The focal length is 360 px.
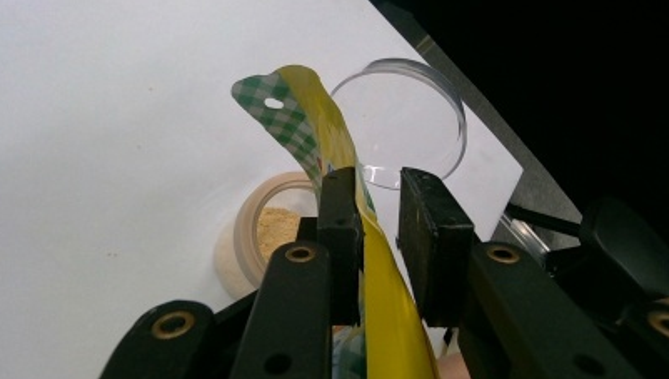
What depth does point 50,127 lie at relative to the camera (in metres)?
0.256

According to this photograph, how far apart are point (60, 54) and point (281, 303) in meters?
0.314

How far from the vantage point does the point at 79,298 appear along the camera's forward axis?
233 millimetres

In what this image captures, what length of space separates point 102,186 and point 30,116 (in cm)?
6.6

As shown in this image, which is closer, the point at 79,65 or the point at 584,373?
the point at 584,373

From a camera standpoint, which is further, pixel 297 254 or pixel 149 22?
pixel 149 22

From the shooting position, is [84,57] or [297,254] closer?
[297,254]

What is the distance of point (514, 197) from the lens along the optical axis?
1412 millimetres

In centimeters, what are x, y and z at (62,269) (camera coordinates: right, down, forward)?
(-17.5, 5.1, 23.4)

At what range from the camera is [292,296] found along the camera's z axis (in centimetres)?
6.2

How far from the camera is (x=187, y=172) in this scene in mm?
287

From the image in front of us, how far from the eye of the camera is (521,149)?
134.6 cm

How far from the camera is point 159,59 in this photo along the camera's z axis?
30.6 cm

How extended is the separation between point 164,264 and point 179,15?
0.722 ft

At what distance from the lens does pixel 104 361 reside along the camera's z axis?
0.228 metres

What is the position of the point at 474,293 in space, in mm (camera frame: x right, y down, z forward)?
(29, 21, 73)

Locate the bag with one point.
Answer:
(322,136)
